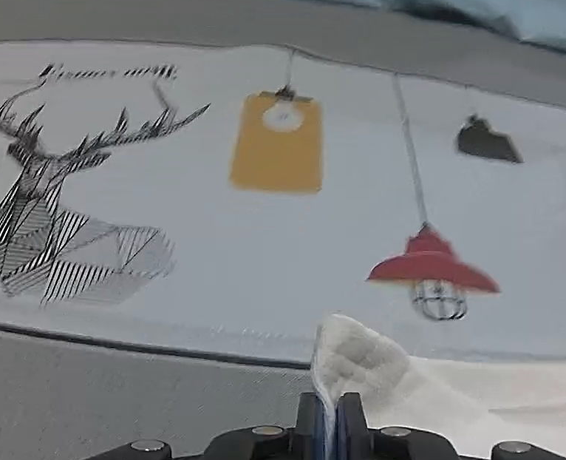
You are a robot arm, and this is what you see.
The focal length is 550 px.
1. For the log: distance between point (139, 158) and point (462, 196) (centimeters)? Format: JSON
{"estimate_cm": 22.5}
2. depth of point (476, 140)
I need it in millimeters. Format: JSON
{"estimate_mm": 427}
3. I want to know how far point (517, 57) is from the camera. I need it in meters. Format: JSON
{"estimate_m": 0.573}
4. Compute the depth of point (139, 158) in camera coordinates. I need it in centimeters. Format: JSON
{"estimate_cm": 36.2}
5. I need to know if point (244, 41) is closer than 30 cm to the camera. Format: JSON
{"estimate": false}
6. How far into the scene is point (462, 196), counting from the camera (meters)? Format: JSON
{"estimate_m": 0.372}
